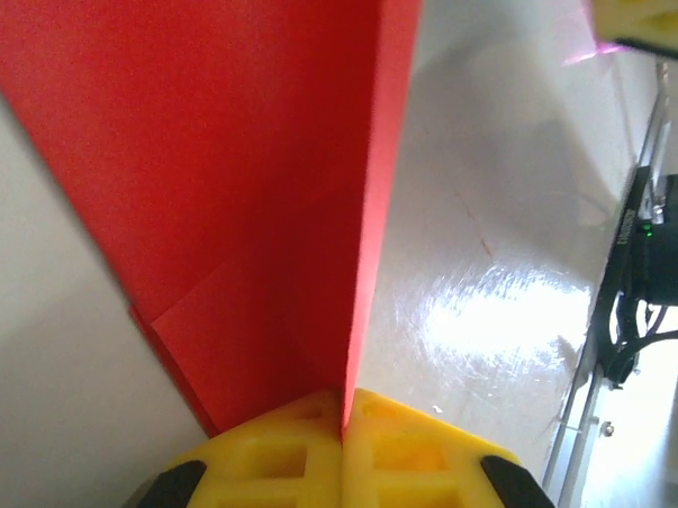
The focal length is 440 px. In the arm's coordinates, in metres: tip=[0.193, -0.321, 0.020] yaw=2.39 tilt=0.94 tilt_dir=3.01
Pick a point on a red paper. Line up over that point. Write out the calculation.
Red paper: at (234, 182)
Spot straight below the gripper: (319, 405)
Error right in the image ≈ -0.023 m
Error up in the image ≈ 0.047 m
Image right, in the arm's axes = (cos(yaw), sin(yaw)) = (cos(2.39), sin(2.39)) = (-0.731, 0.683)
Image up, in the arm's axes = (-sin(yaw), cos(yaw)) = (-0.683, -0.731)
Move = error right · image right + error up · image up = -0.023 · (-0.731, 0.683) + 0.047 · (-0.683, -0.731) = (-0.015, -0.050) m
Goal = tip + move = (0.193, -0.321) + (-0.015, -0.050) = (0.178, -0.371) m
Distance to move = √((-0.015)² + (-0.050)²) = 0.052 m
Already lined up (within 0.02 m)? 0.052 ≥ 0.02, so no
